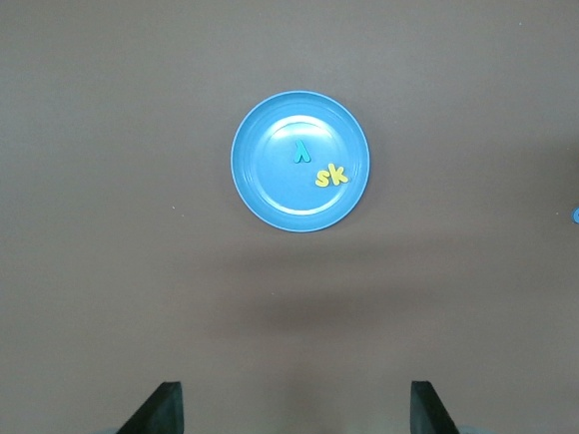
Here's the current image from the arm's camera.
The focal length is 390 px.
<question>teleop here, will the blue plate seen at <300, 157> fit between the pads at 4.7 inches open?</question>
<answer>no</answer>
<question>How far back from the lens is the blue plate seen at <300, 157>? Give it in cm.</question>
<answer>56.2 centimeters</answer>
